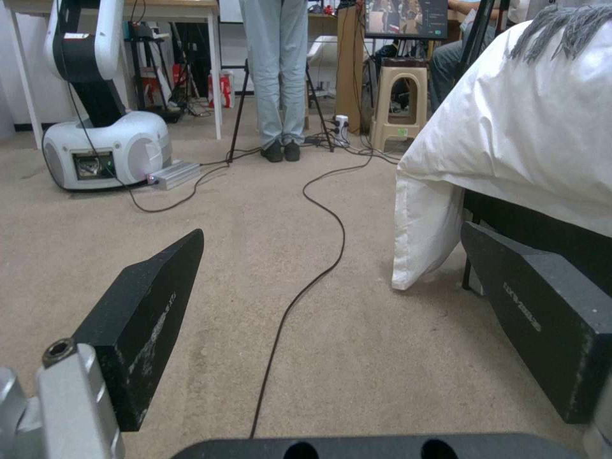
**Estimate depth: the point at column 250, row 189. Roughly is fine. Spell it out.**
one hundred fifty-four centimetres

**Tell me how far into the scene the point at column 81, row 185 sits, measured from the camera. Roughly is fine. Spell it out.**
one hundred forty-seven centimetres

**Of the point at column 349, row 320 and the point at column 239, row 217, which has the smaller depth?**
the point at column 349, row 320

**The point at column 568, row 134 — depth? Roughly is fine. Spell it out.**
forty-six centimetres

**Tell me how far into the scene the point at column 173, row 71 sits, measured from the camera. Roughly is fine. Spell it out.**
three hundred forty-nine centimetres

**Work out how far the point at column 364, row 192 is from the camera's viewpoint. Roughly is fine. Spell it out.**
one hundred fifty-two centimetres

